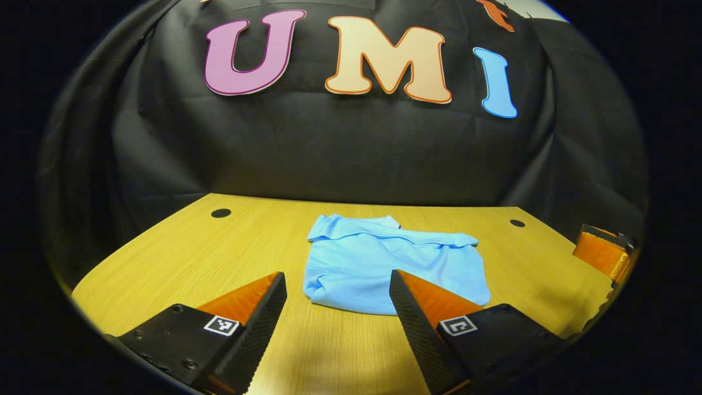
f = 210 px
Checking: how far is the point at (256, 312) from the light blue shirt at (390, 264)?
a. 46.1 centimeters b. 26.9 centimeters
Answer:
b
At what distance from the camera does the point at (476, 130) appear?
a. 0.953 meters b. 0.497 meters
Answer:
b
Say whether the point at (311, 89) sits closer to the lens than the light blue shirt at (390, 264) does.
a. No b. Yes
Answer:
a
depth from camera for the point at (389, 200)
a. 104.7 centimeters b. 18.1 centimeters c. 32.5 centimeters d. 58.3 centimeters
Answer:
d
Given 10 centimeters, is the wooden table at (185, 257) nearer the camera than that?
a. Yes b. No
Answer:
b
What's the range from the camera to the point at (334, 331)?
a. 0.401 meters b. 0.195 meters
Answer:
b
